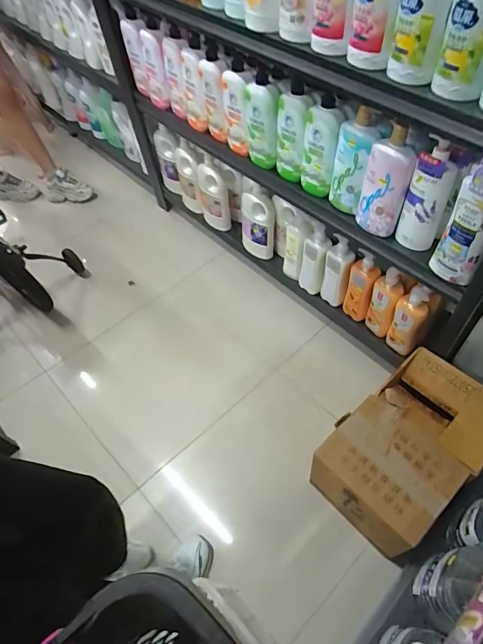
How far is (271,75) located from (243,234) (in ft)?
1.78

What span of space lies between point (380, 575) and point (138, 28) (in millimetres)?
1718

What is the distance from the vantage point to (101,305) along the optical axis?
167.1 centimetres

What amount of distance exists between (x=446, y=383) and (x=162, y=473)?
3.241 ft

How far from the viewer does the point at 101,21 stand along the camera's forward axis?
1.45 metres

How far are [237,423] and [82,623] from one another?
1.07m

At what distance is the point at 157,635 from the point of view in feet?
1.70

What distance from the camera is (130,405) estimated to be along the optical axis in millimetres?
1380

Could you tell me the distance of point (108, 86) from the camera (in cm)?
166.9

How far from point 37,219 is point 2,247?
63.4 cm

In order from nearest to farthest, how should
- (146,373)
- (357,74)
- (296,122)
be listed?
(357,74) → (296,122) → (146,373)

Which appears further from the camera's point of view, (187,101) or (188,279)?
(188,279)

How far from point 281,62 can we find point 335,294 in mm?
647

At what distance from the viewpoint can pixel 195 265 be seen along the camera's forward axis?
1.66 meters

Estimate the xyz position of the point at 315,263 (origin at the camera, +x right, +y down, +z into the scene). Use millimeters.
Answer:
(251, -185, 1281)

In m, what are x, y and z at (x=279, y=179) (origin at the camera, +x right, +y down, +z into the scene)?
(0.118, -0.407, 1.168)

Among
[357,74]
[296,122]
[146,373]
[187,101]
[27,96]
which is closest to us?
[357,74]

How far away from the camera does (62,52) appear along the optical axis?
70.02 inches

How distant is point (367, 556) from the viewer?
0.96 metres

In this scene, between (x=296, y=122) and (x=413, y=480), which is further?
(x=296, y=122)

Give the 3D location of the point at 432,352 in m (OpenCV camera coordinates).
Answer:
(0.538, 0.089, 1.020)

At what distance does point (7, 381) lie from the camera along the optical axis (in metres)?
1.44
